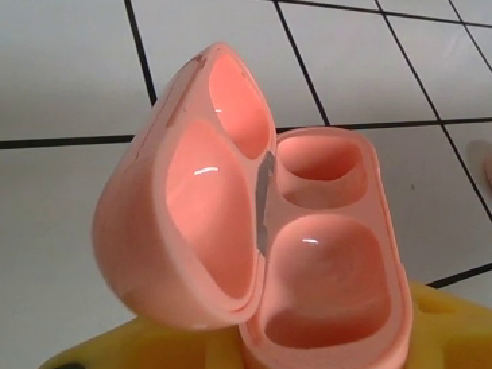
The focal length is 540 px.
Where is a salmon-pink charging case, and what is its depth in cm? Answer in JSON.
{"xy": [208, 179], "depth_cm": 7.3}
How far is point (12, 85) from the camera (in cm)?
22.6
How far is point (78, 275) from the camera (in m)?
0.20
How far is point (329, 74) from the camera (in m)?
0.34
